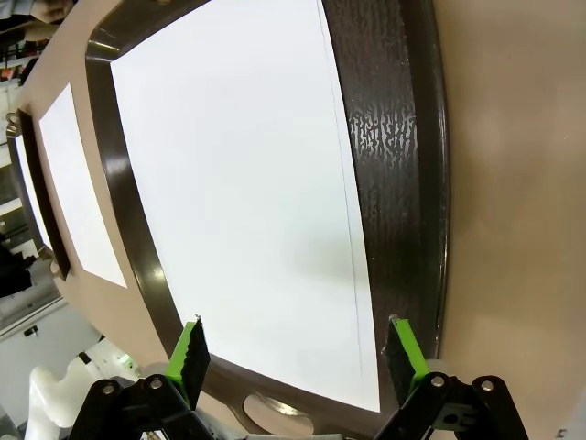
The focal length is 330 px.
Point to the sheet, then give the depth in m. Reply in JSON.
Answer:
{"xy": [248, 175], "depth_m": 0.201}

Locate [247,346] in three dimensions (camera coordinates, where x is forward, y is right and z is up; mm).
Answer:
(280, -43, -104)

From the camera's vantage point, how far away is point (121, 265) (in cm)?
40.3

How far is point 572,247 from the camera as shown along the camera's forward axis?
0.111 m

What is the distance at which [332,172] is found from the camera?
0.167 metres

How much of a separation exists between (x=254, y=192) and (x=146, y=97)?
128 mm

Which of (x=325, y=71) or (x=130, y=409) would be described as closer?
(x=130, y=409)

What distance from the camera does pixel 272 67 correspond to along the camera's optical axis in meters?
0.162

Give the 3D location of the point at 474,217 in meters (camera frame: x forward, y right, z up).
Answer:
(0.136, 0.082, 0.005)

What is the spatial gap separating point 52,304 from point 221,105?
4.808 metres

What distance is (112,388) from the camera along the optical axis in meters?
0.083

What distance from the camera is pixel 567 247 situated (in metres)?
0.113

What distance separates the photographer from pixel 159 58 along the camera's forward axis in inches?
8.17

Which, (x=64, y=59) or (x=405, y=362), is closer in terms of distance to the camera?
(x=405, y=362)

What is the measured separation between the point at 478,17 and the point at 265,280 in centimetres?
20.2

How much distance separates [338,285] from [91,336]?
5.057 m

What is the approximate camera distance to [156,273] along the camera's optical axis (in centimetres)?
31.5

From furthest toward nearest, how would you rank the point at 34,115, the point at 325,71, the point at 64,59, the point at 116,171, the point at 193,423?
the point at 34,115 → the point at 64,59 → the point at 116,171 → the point at 325,71 → the point at 193,423
